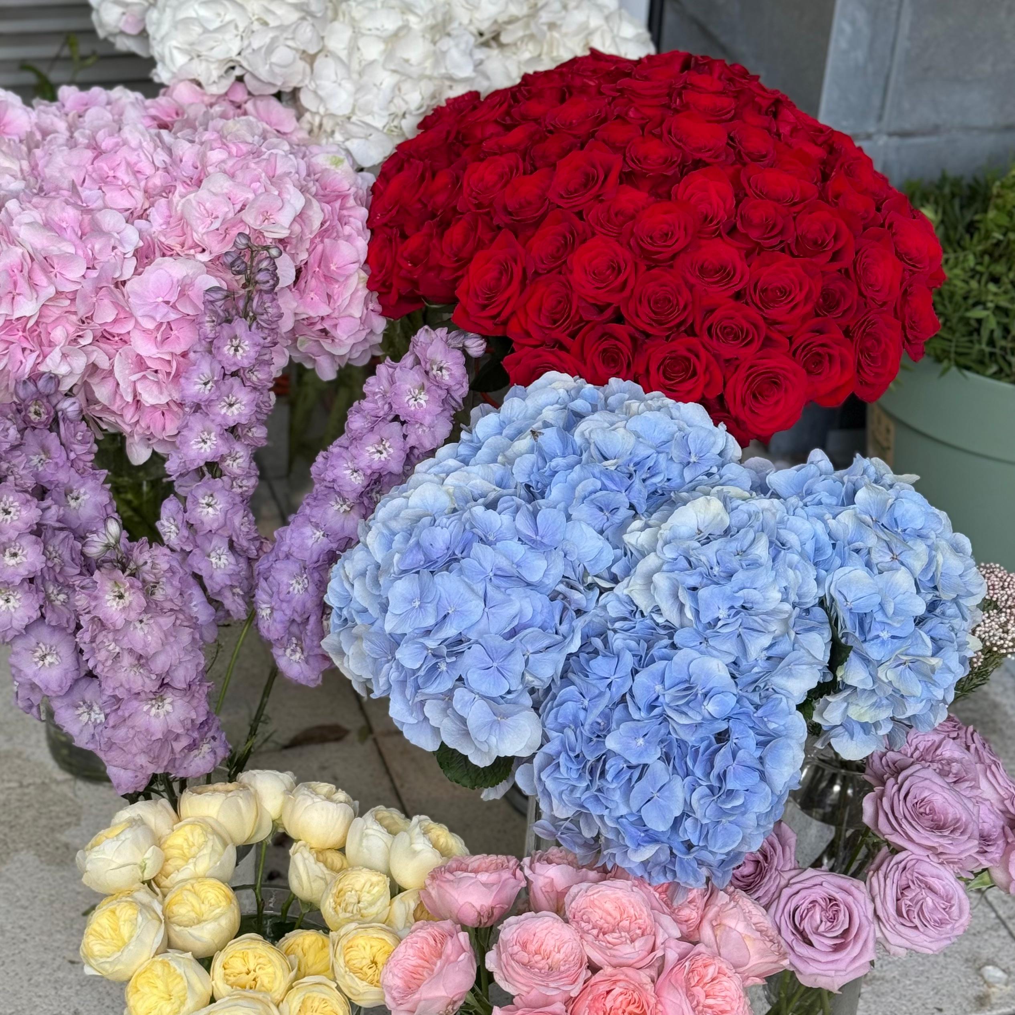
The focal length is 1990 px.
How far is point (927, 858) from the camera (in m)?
1.314
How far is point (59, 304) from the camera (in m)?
1.471
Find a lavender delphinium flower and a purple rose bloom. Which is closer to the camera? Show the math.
Lavender delphinium flower: pixel (226, 431), depth ~ 145.1 cm
Purple rose bloom: pixel (825, 928), depth ~ 128.3 cm
Compare the depths: 128.3 < 145.1
Closer: purple rose bloom
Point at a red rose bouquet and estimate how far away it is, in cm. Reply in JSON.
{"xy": [661, 239], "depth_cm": 144.6}
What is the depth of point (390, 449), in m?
1.426
